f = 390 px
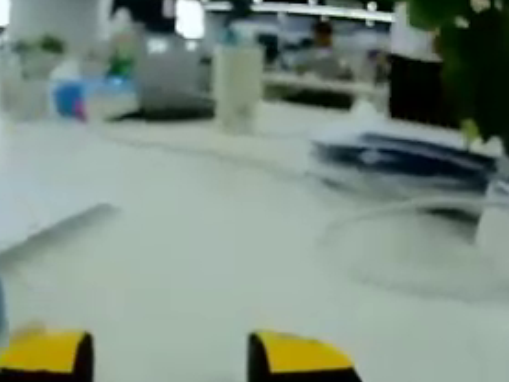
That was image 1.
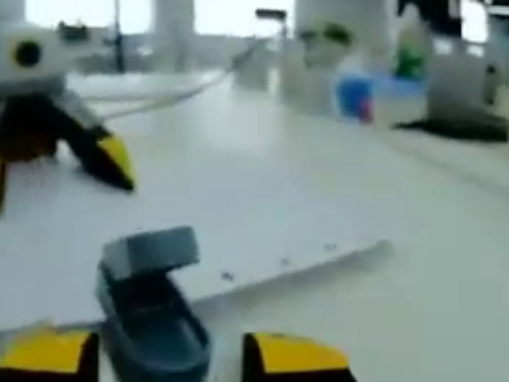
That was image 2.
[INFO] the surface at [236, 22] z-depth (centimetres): 467
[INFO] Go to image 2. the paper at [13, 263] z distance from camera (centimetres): 16
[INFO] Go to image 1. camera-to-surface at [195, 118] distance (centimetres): 67
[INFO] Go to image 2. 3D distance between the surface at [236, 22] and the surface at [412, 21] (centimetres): 418
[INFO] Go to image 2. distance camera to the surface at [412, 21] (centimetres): 90
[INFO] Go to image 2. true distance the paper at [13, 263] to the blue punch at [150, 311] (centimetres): 9
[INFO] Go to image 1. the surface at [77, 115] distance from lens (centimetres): 56
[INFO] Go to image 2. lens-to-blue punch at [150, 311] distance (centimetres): 13
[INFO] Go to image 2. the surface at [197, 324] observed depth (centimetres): 12
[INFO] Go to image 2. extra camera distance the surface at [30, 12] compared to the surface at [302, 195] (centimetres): 320
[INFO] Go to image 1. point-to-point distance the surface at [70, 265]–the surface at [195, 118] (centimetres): 51
